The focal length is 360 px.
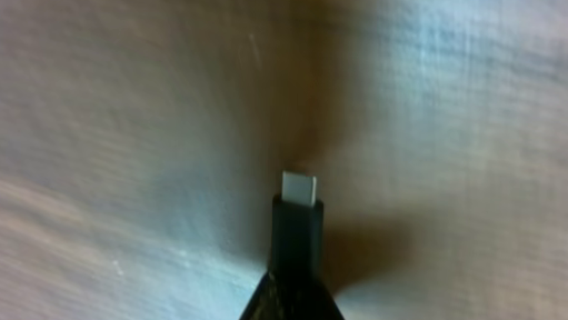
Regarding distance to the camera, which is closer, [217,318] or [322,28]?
[322,28]

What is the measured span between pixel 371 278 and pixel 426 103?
46 millimetres

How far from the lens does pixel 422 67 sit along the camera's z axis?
76mm

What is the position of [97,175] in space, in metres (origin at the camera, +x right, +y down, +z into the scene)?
(-0.046, 0.004, 0.091)

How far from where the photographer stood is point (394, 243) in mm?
89

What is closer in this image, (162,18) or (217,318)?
(162,18)

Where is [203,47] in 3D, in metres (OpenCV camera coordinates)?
(-0.017, -0.025, 0.080)

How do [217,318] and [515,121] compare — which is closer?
[515,121]

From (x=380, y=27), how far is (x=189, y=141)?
0.05 metres

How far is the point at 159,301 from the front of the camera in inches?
3.96

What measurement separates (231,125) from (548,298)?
0.09 m

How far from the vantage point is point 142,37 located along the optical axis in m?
0.08

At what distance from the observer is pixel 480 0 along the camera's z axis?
7.2cm

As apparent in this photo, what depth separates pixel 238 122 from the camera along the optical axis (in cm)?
8.4

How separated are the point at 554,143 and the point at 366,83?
4.5 centimetres

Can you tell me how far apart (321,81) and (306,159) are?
1.8cm

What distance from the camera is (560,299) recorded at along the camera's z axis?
0.09 m

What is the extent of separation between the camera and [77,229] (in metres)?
0.10

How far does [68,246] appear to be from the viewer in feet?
0.32

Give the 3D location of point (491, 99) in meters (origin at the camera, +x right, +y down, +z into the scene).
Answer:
(0.046, -0.013, 0.077)

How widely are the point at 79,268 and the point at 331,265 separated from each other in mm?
68
